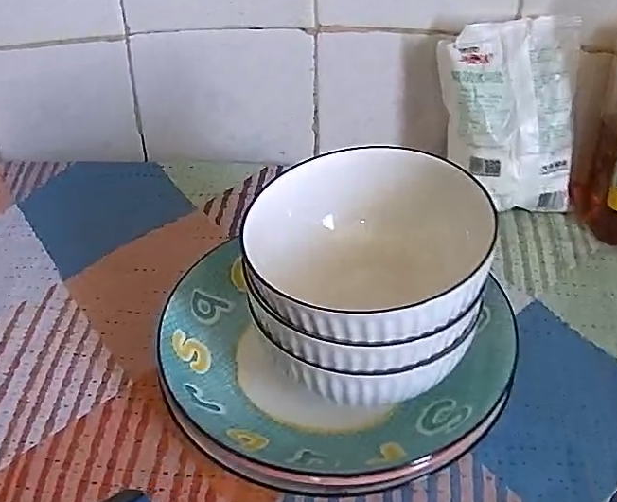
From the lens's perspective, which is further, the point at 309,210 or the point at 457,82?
the point at 457,82

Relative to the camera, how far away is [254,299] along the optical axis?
33.5cm

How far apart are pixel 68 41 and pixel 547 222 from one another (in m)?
0.419

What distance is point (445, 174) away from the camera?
1.157 feet

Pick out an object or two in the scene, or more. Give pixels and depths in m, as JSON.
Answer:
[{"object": "patchwork cloth", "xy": [579, 439], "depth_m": 0.381}]

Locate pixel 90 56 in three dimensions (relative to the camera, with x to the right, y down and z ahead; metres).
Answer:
(-0.183, -0.165, 0.558)

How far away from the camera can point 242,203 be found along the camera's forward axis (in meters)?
0.562

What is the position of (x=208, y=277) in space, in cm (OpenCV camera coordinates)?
(-6.2, 1.5, 43.6)

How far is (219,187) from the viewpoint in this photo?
581mm

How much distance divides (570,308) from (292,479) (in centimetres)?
24.2

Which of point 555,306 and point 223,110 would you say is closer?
point 555,306

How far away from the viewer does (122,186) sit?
23.22 inches

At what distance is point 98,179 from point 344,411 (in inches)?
13.26

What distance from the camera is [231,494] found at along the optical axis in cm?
36.7

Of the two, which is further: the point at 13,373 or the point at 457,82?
the point at 457,82

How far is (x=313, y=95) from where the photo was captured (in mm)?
562

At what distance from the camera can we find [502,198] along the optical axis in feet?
1.707

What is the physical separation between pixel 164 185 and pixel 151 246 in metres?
0.077
